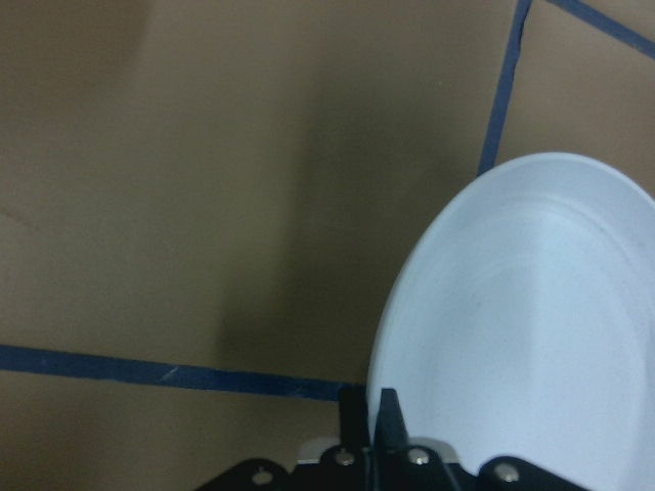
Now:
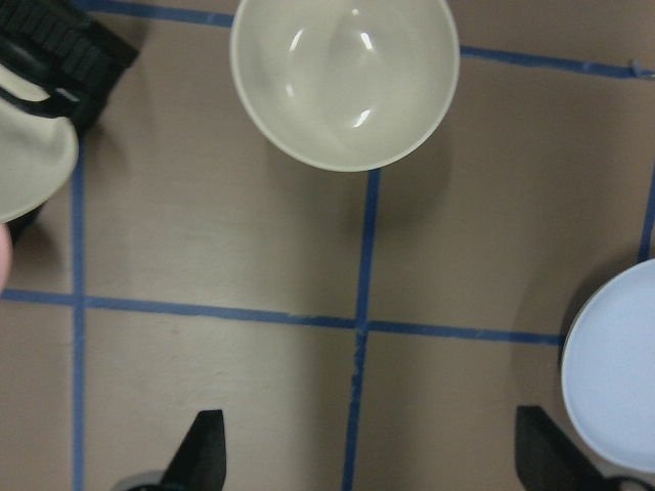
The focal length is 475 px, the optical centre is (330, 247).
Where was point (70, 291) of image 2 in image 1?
out of view
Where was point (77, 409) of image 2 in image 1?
out of view
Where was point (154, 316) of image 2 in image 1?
out of view
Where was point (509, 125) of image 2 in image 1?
out of view
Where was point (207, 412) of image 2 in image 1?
on the gripper
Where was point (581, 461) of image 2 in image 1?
on the gripper
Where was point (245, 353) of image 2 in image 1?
out of view
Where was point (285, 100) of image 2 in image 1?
out of view
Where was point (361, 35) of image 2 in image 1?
out of view
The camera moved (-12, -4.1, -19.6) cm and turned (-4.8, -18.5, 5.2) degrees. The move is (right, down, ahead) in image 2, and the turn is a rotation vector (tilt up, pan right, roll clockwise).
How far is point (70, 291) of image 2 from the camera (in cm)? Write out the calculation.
Match in image 1: out of view, so can't triangulate
Depth by eye ≈ 39.6 cm
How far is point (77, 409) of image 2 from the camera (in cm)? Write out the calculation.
Match in image 1: out of view, so can't triangulate
Depth by eye ≈ 41.1 cm
